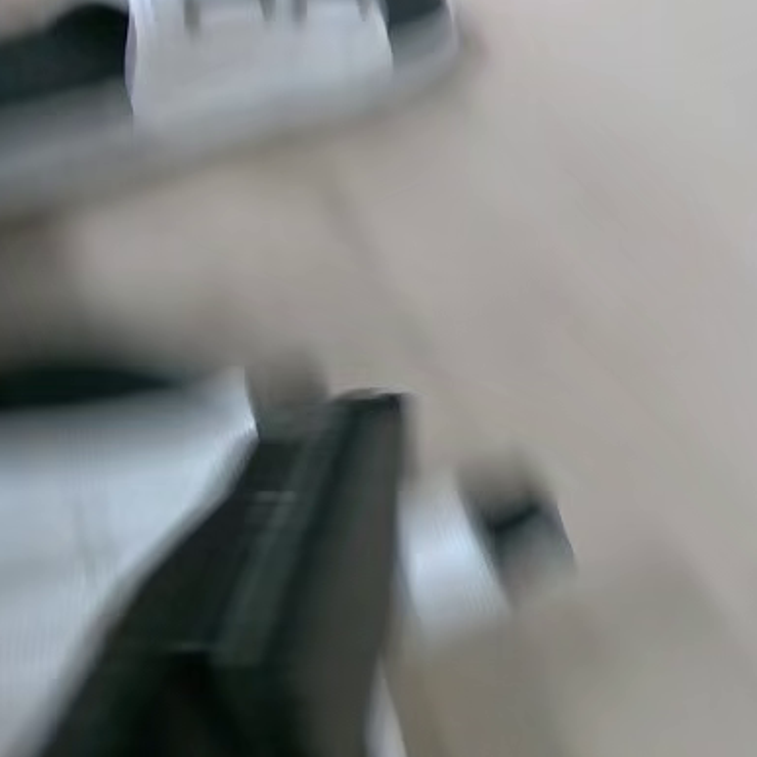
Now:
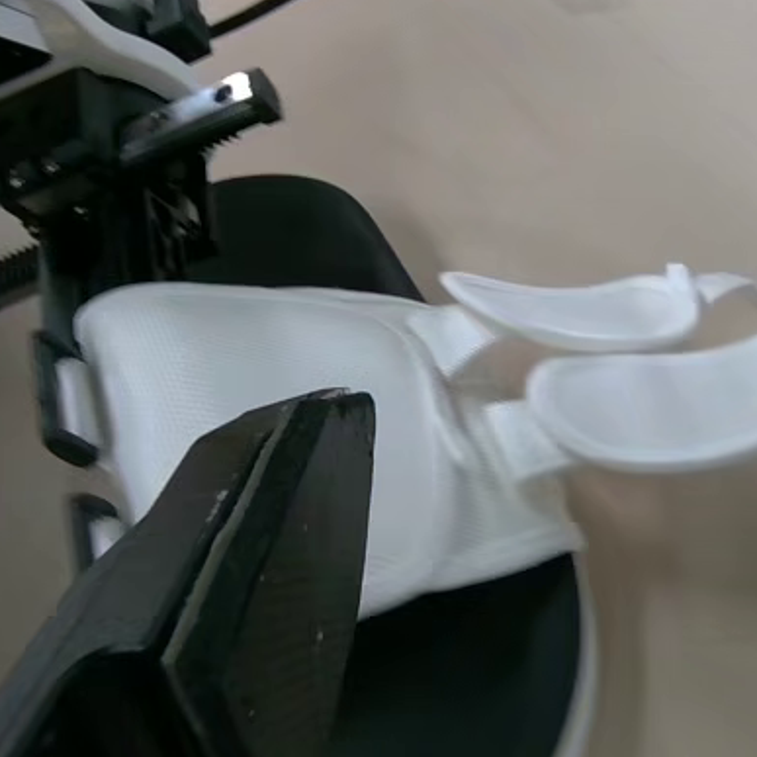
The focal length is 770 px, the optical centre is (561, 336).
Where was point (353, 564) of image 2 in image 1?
on the gripper
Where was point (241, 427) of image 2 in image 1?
on the gripper
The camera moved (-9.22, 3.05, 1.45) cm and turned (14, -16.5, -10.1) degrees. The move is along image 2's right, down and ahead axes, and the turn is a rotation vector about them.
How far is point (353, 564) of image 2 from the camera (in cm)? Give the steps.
Match in image 1: it moves with the camera, so can't triangulate
Depth by eye ≈ 8.8 cm
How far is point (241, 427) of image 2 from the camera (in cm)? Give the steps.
Match in image 1: it moves with the camera, so can't triangulate
Depth by eye ≈ 7.7 cm
